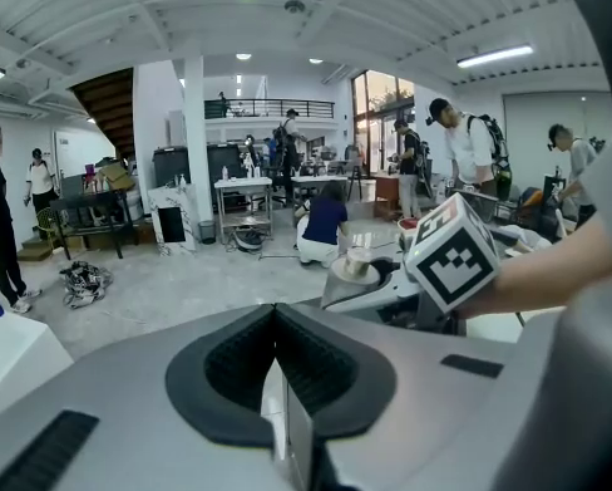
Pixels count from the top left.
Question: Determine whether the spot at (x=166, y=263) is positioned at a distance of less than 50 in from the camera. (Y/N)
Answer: N

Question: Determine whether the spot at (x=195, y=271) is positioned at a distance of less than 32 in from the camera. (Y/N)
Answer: N

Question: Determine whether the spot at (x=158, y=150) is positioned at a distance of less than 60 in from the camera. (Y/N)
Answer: N

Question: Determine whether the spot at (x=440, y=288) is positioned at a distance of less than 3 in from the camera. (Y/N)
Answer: N

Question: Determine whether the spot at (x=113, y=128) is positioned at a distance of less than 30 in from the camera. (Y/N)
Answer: N

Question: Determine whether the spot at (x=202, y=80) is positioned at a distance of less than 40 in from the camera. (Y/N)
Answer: N

